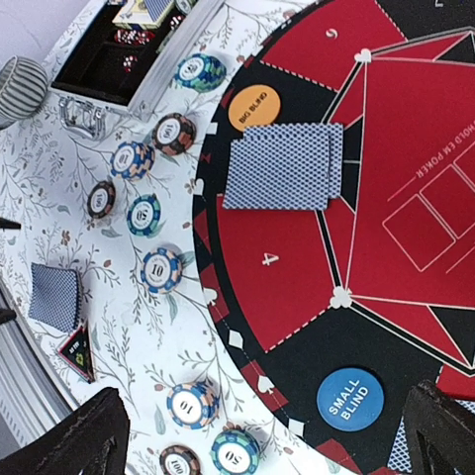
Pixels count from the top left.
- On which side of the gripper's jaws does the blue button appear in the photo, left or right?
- right
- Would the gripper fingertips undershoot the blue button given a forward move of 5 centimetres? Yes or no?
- yes
